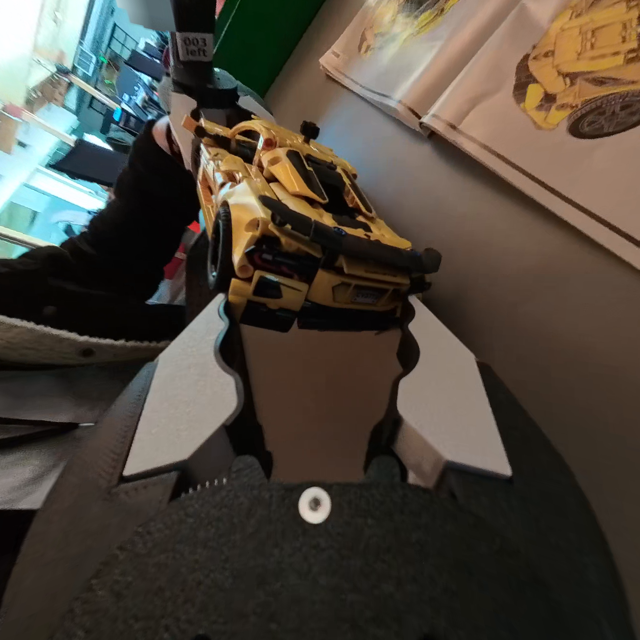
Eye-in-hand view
Looking at this photo, what's the depth of the point at column 621, row 184?
=> The range from the camera to the point at column 621, row 184 is 12.4 centimeters.
Of the point at column 250, row 629 and the point at column 423, row 438, which lies nearer to the camera?
=> In the depth comparison of the point at column 250, row 629 and the point at column 423, row 438, the closer one is the point at column 250, row 629.
Out of the point at column 39, row 83 and the point at column 7, row 420, which one is the farther away?
=> Seen from the camera, of the point at column 39, row 83 and the point at column 7, row 420 the further one is the point at column 39, row 83.
Which would the camera see as farther away: the point at column 25, row 107 or the point at column 505, row 492?
=> Of the point at column 25, row 107 and the point at column 505, row 492, the one farther from the camera is the point at column 25, row 107.
